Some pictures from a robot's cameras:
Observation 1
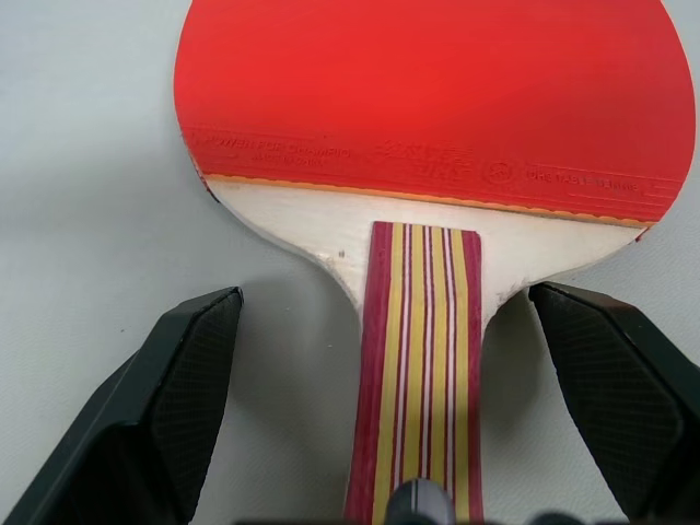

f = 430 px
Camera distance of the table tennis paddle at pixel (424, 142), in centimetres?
10.7 centimetres
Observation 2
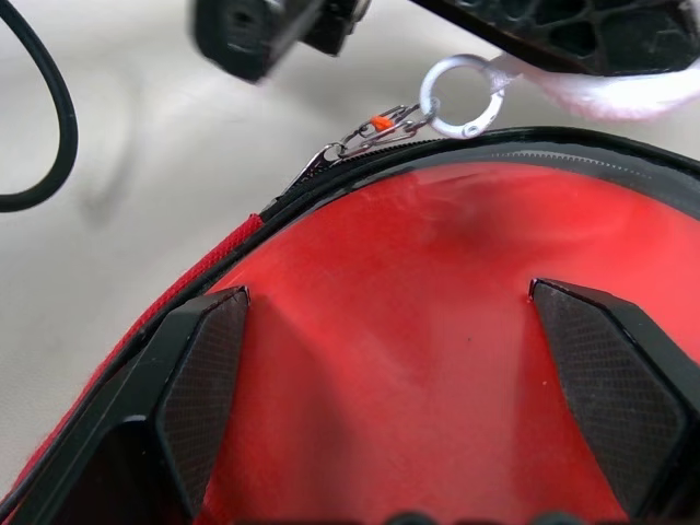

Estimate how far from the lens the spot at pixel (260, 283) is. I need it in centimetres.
10.8 centimetres
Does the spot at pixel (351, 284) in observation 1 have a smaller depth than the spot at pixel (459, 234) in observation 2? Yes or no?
Yes
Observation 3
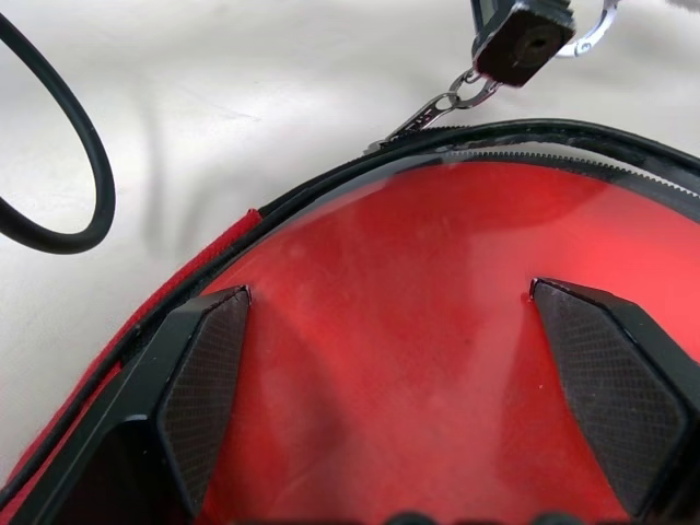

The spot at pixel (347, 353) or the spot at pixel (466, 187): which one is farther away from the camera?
The spot at pixel (466, 187)
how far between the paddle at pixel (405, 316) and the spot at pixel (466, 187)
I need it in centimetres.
4.3 centimetres
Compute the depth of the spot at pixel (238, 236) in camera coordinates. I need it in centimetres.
12.0 centimetres
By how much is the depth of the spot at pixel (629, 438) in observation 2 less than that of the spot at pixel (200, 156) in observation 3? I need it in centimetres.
8.0 centimetres
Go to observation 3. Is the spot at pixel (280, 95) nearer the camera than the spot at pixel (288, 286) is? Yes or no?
No
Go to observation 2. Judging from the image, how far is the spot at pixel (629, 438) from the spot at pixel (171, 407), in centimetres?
7.2 centimetres
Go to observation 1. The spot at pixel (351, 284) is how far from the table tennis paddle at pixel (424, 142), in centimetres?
4.2 centimetres
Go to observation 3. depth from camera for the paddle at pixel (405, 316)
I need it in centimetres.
10.2 centimetres
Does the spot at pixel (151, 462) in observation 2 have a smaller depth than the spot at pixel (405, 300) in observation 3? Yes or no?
Yes
